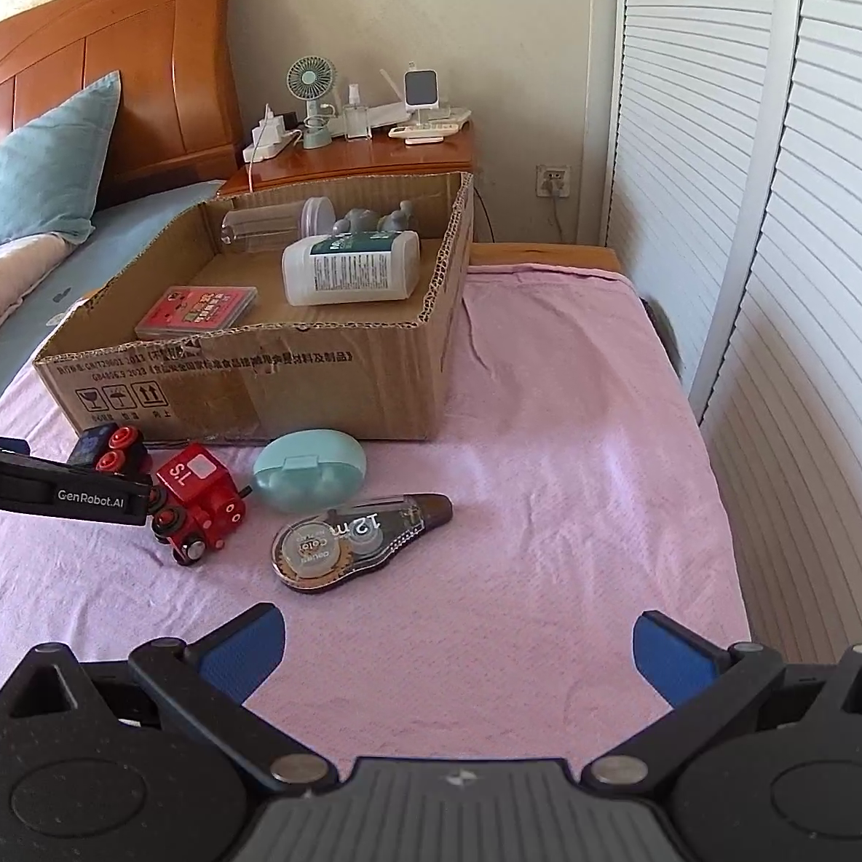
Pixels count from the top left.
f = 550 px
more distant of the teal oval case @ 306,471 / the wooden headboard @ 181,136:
wooden headboard
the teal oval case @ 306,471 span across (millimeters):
58
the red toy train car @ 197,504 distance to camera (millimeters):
243
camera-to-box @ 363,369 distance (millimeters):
251
